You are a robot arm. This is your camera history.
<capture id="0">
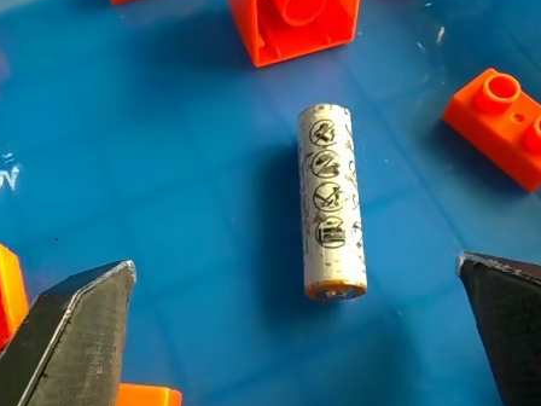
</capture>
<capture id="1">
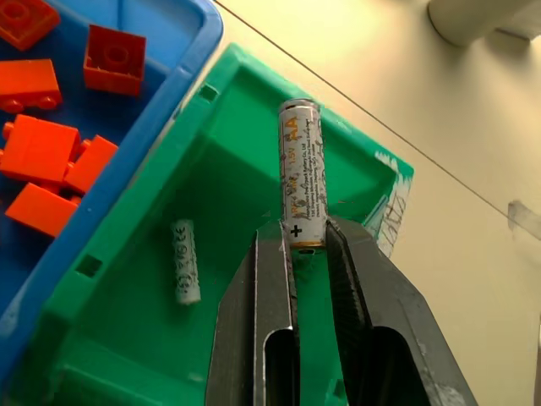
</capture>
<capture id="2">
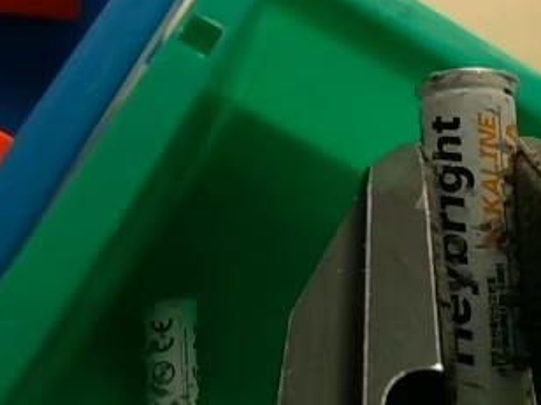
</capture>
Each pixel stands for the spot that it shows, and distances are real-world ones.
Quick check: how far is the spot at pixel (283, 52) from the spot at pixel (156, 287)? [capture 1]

20.6 cm

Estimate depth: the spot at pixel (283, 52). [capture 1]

Somewhere near 27.4 cm.

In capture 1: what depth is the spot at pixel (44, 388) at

Close to 11.5 cm.

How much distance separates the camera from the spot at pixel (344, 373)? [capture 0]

That's 10.4 cm.

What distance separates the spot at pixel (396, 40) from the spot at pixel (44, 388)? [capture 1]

Somewhere around 38.8 cm.

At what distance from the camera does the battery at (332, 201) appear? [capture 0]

Around 10.9 cm.

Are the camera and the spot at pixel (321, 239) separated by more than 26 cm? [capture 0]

No.

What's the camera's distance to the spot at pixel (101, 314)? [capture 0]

Approximately 7.8 cm.

